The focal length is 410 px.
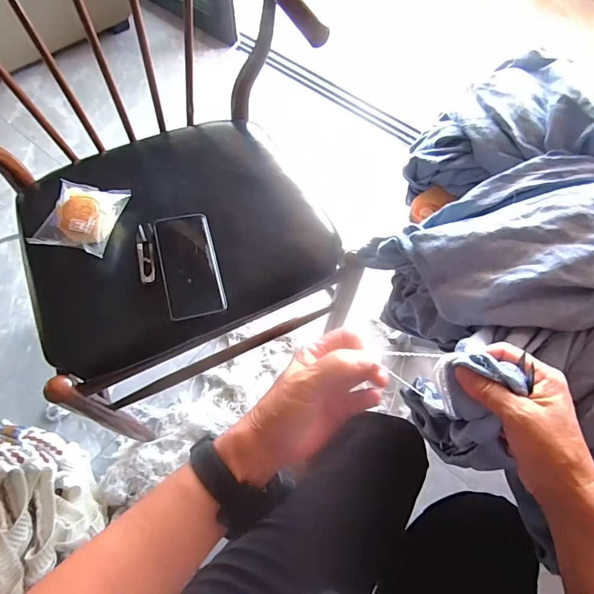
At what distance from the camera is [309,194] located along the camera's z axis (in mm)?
1147

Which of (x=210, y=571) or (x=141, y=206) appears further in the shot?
(x=141, y=206)

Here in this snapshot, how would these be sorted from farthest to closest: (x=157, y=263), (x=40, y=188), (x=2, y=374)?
(x=2, y=374) > (x=40, y=188) > (x=157, y=263)

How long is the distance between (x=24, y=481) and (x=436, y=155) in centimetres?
85.9

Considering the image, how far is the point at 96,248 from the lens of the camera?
1.820 ft

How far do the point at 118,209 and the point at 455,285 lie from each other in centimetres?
46.9

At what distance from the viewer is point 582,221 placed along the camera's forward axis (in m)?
0.390

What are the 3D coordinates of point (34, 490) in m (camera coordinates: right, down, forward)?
(-0.462, 0.341, 0.723)

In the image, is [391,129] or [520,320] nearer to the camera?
[520,320]

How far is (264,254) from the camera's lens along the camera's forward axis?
0.608 m

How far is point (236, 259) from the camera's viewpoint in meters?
0.589

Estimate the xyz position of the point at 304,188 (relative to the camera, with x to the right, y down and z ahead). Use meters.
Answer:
(0.021, -0.301, 1.143)

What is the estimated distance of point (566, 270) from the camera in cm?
38.1

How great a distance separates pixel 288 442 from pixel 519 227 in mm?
302

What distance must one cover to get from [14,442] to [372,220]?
970 millimetres

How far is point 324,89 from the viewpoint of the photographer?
1142mm

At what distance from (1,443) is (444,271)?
2.696ft

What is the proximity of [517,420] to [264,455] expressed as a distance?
0.186m

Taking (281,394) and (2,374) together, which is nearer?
(281,394)

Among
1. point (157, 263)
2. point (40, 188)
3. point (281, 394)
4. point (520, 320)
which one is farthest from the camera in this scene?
point (40, 188)

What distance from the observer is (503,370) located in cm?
31.7

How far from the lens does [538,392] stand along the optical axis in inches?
12.14

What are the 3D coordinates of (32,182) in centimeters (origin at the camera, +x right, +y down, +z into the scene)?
(-41.6, -17.9, 64.6)
